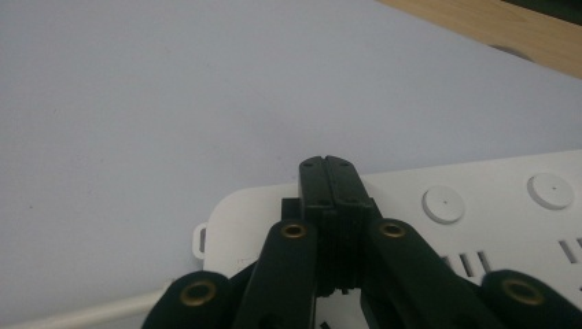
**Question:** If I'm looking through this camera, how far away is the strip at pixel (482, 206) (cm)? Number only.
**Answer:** 11

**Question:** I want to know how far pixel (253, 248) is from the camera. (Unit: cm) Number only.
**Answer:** 10

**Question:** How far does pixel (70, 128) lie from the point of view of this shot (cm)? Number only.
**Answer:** 17

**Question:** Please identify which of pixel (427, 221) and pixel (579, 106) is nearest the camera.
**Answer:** pixel (427, 221)

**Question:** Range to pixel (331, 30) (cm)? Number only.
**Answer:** 22

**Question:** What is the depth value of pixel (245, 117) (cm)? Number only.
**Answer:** 18

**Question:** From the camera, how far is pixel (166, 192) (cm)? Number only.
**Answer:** 15

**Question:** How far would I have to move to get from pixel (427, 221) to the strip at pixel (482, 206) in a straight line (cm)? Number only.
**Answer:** 2

